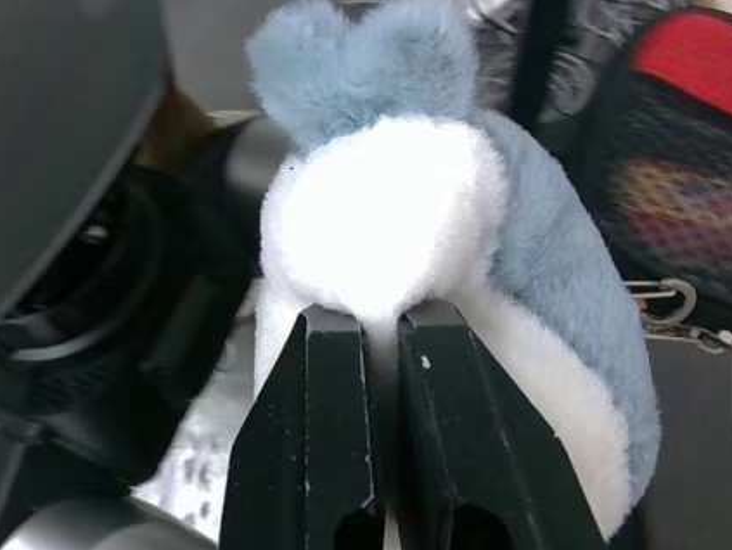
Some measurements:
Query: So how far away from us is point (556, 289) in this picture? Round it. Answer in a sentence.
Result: Relative to the camera, point (556, 289) sits at a depth of 11 cm.
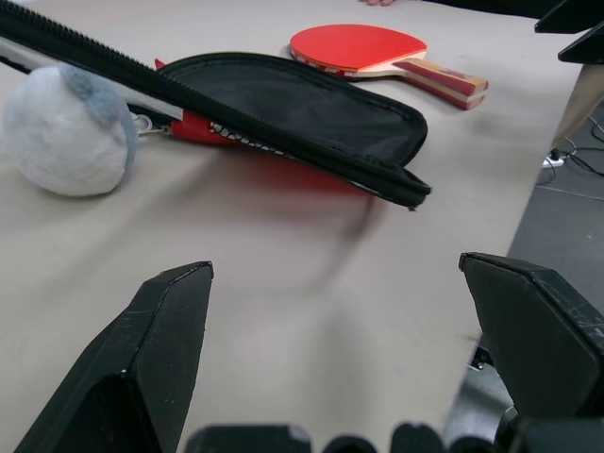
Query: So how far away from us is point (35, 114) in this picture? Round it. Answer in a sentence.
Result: Relative to the camera, point (35, 114) sits at a depth of 18 cm.
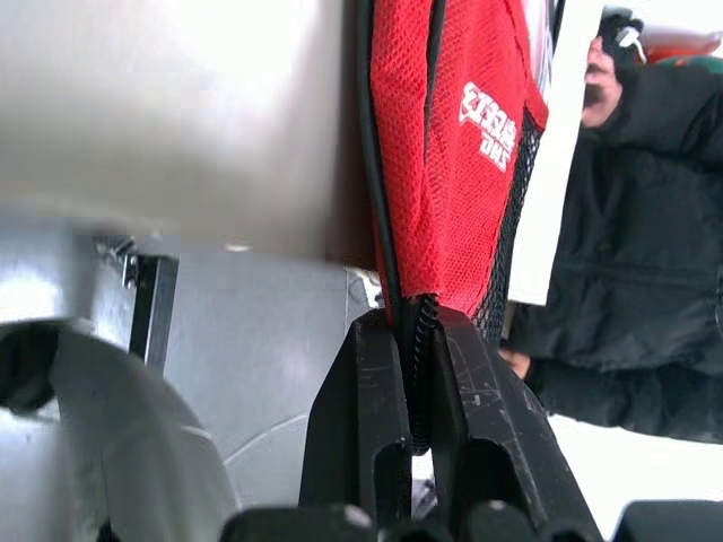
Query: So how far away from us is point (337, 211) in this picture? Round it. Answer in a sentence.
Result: Relative to the camera, point (337, 211) sits at a depth of 9 cm.
